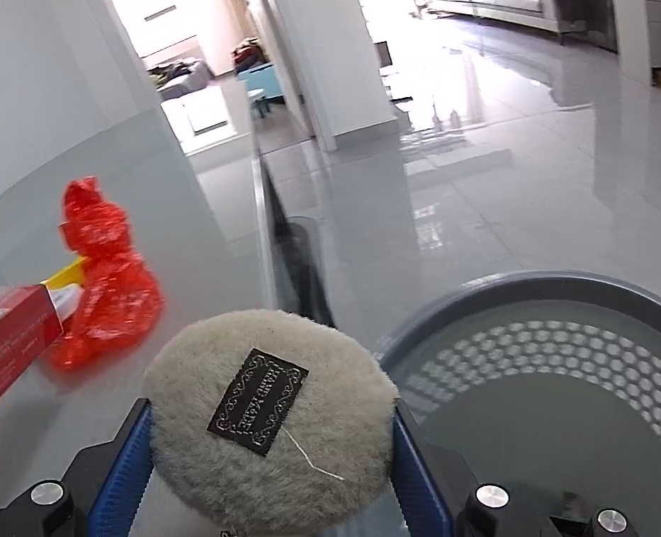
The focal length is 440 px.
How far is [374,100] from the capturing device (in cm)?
227.4

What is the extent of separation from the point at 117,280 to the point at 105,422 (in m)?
0.111

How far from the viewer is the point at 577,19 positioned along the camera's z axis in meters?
3.152

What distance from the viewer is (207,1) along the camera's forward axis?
4.905 meters

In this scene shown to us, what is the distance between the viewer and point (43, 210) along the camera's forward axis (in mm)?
651

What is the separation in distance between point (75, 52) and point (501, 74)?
9.160 ft

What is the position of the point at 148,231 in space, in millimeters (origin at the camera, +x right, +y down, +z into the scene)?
(-189, -42, 428)

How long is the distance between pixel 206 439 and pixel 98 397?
0.200 metres

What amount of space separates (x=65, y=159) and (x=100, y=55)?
4.194ft

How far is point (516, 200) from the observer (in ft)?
5.235

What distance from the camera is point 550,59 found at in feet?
9.894

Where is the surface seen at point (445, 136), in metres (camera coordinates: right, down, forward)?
(0.624, -0.702, 2.191)

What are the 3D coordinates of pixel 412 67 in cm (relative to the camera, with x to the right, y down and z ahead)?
(74.5, -172.2, 342.5)

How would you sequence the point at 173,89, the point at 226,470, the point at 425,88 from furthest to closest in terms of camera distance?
the point at 173,89 → the point at 425,88 → the point at 226,470

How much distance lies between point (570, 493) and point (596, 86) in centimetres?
304.8

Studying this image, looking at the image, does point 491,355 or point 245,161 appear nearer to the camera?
point 491,355

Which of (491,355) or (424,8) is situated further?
(424,8)

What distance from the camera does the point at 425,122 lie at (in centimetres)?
240.4

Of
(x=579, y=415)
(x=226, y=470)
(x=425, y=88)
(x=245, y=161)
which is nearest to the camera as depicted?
(x=226, y=470)

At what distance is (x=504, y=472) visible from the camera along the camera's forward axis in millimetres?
337

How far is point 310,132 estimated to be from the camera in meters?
2.583

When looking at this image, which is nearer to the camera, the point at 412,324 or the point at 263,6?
the point at 412,324

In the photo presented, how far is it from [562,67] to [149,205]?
3.475 metres
